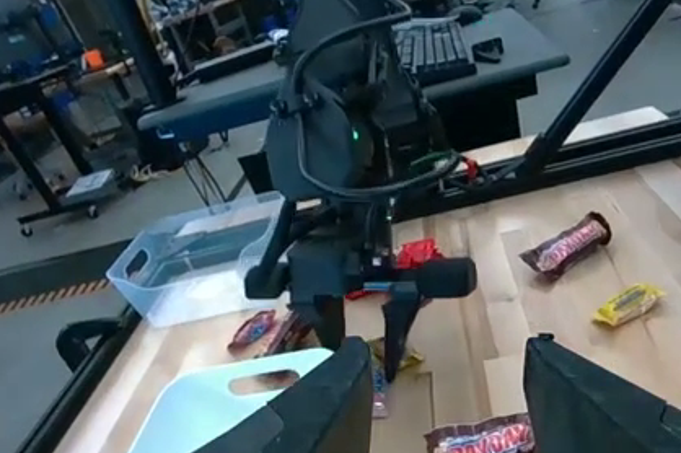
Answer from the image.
(1) Loading items starting from the right side of the image, is the yellow candy @ (x=631, y=303) loaded before or after the dark brown candy bar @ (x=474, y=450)?
Solution: before
(2) With pixel x increasing to the right, is the image centre's x minus the dark brown candy bar's x-coordinate negative or positive?
Solution: negative
